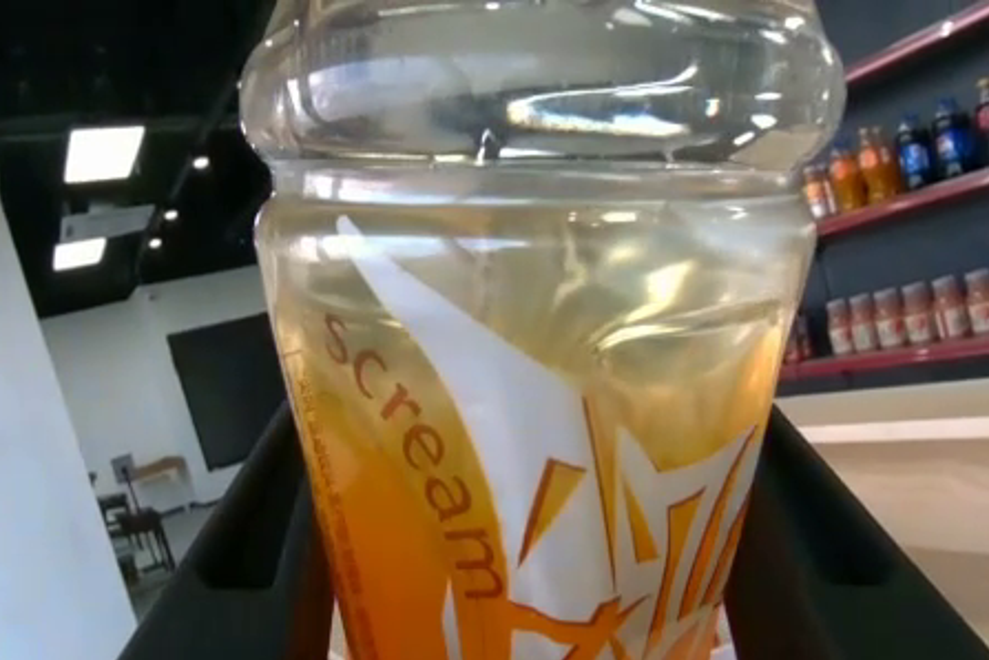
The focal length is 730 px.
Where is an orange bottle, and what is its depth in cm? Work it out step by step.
Pixel: (848, 180)
Endpoints: (836, 149), (856, 208)
Apparent size = sqrt((856 - 836)**2 + (208 - 149)**2) = 62 px
Actual size ~ 18.7 cm
Depth = focal length * actual size / apparent size = 730 * 18.7 / 62 = 220.2 cm
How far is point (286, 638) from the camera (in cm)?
7.4
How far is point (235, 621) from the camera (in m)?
0.07
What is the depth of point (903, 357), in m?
2.07
